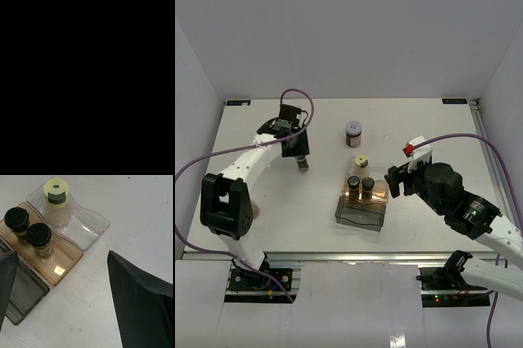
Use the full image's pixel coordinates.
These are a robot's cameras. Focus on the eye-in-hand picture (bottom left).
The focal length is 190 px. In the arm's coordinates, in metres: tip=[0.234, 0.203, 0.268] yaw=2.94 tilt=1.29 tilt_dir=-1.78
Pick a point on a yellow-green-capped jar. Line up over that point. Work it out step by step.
Yellow-green-capped jar: pixel (56, 194)
Where the gripper would land: (62, 291)
Gap right in the picture ≈ -0.016 m
Gap up in the picture ≈ 0.152 m
Picture right, in the arm's axes = (cos(yaw), sin(yaw)) = (cos(2.94), sin(2.94)) = (-0.980, 0.200)
Picture up, in the arm's axes = (-sin(yaw), cos(yaw)) = (-0.200, -0.980)
Move = gap right × picture right + gap up × picture up = -0.016 × (-0.980, 0.200) + 0.152 × (-0.200, -0.980) = (-0.015, -0.152) m
New position = tip + move = (0.234, 0.203) + (-0.015, -0.152) = (0.219, 0.051) m
Distance to move = √((-0.015)² + (-0.152)²) = 0.153 m
Already lined up (within 0.02 m)? 0.153 ≥ 0.02, so no
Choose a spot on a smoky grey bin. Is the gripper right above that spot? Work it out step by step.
Smoky grey bin: pixel (24, 290)
Where the gripper would land: (62, 291)
Gap right in the picture ≈ -0.077 m
Gap up in the picture ≈ 0.001 m
Picture right, in the arm's axes = (cos(yaw), sin(yaw)) = (cos(2.94), sin(2.94)) = (-0.980, 0.200)
Picture up, in the arm's axes = (-sin(yaw), cos(yaw)) = (-0.200, -0.980)
Move = gap right × picture right + gap up × picture up = -0.077 × (-0.980, 0.200) + 0.001 × (-0.200, -0.980) = (0.075, -0.016) m
New position = tip + move = (0.234, 0.203) + (0.075, -0.016) = (0.309, 0.187) m
Distance to move = √(0.075² + (-0.016)²) = 0.077 m
Lined up (within 0.02 m)? 0.077 ≥ 0.02, so no
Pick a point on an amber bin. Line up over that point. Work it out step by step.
Amber bin: pixel (60, 262)
Where the gripper would land: (62, 291)
Gap right in the picture ≈ -0.005 m
Gap up in the picture ≈ 0.060 m
Picture right, in the arm's axes = (cos(yaw), sin(yaw)) = (cos(2.94), sin(2.94)) = (-0.980, 0.200)
Picture up, in the arm's axes = (-sin(yaw), cos(yaw)) = (-0.200, -0.980)
Move = gap right × picture right + gap up × picture up = -0.005 × (-0.980, 0.200) + 0.060 × (-0.200, -0.980) = (-0.007, -0.060) m
New position = tip + move = (0.234, 0.203) + (-0.007, -0.060) = (0.227, 0.143) m
Distance to move = √((-0.007)² + (-0.060)²) = 0.060 m
Already lined up (within 0.02 m)? 0.060 ≥ 0.02, so no
